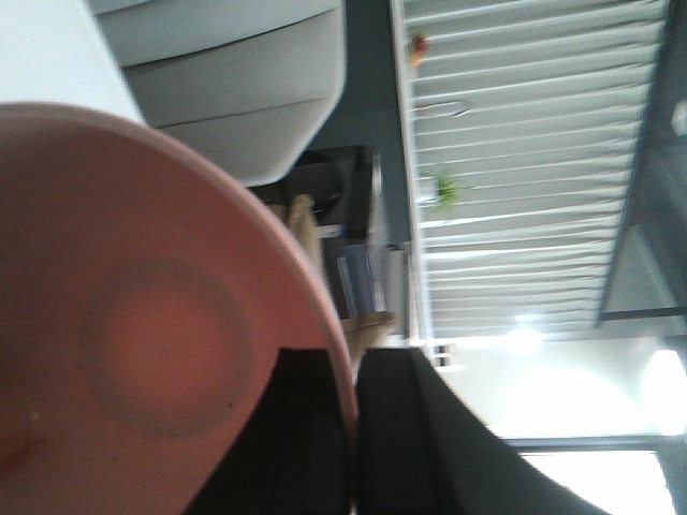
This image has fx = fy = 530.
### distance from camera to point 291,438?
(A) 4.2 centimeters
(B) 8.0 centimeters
B

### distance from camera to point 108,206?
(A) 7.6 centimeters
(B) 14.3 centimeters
B

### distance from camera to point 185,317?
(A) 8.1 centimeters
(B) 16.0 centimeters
B

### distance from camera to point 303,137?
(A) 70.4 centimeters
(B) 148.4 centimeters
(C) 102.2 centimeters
C

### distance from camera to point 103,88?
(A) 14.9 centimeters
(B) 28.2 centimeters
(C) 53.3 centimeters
C

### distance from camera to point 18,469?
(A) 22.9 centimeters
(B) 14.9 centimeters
B

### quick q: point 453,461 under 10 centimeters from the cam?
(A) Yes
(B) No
A

